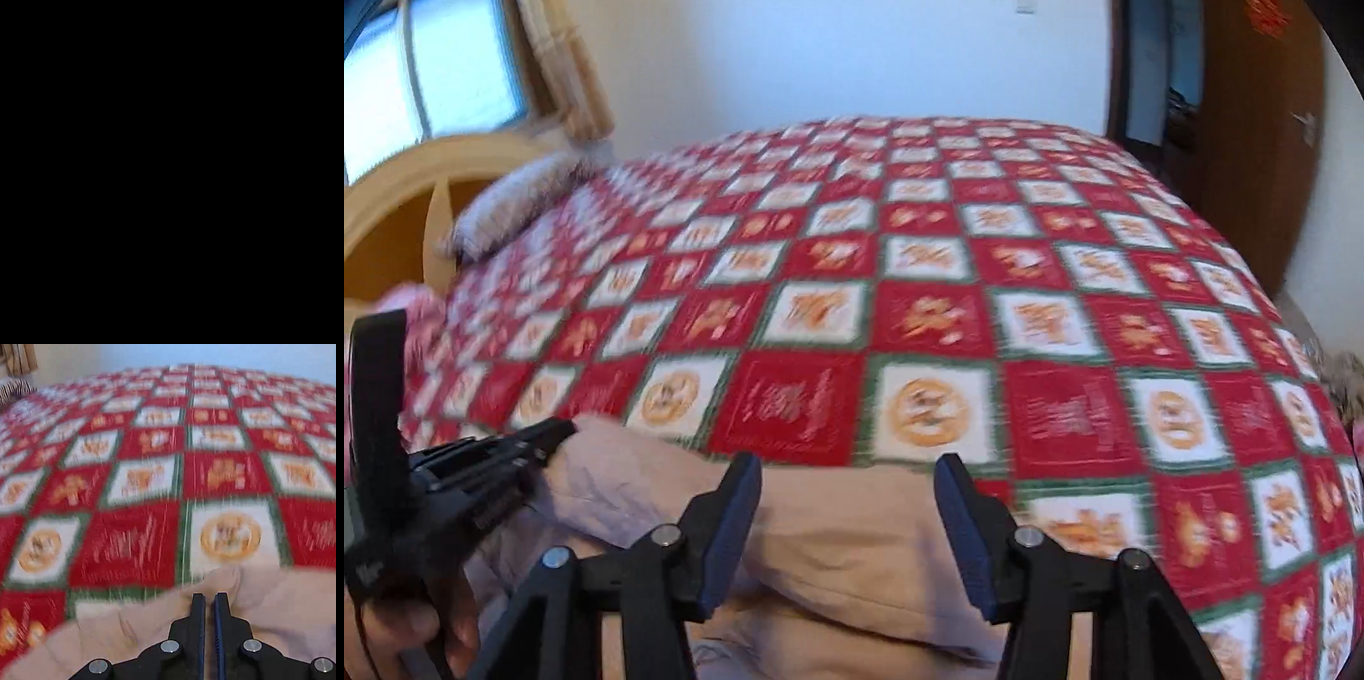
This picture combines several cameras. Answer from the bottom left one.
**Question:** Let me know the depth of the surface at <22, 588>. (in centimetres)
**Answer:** 17.4 centimetres.

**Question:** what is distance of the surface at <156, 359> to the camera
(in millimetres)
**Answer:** 1362 millimetres.

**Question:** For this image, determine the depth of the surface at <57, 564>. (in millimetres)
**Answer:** 186 millimetres.

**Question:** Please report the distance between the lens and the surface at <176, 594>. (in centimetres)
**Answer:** 13.6 centimetres.

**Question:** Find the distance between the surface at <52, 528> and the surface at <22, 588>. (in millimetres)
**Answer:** 68 millimetres.

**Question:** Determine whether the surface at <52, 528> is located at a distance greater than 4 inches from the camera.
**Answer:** Yes.

